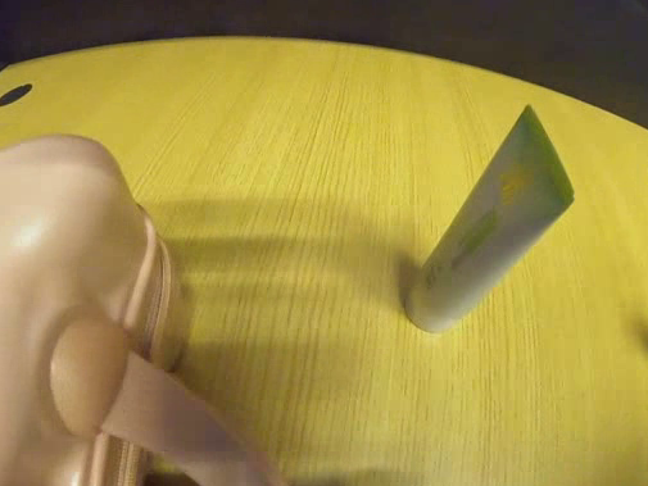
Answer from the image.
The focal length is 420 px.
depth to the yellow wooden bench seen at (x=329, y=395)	201mm
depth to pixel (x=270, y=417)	191mm
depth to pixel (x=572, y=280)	264mm
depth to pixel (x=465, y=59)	448mm
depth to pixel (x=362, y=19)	422mm
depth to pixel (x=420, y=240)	269mm
